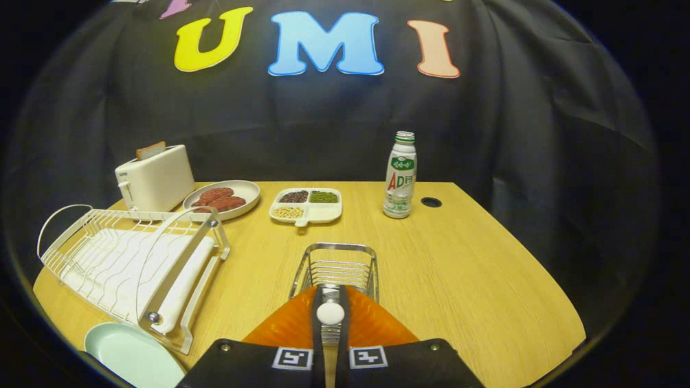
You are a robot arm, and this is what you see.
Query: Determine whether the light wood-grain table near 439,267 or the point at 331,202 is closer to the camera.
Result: the light wood-grain table near 439,267
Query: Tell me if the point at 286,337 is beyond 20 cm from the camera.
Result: no
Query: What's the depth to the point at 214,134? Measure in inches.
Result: 23.9 in
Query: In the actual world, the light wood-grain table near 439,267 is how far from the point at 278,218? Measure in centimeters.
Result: 32.5 cm
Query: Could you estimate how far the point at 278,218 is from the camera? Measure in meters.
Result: 0.448 m
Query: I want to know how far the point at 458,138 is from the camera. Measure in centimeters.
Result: 70.5 cm
